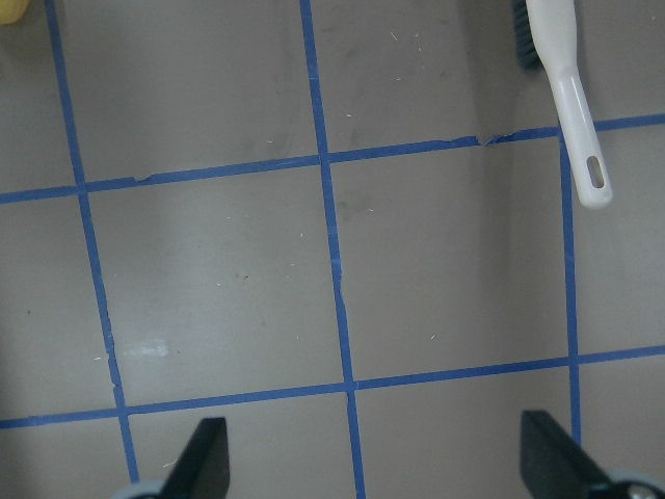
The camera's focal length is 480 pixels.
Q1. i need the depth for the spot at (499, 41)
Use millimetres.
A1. The depth is 461 mm.

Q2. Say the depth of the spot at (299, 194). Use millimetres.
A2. It's about 482 mm away.

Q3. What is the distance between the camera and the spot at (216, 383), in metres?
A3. It's roughly 0.512 m from the lens.

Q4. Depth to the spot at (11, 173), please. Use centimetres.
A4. Around 47.8 cm.

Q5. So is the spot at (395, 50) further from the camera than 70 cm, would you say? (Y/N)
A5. N

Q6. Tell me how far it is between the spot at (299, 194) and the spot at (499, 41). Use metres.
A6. Just about 0.242 m.

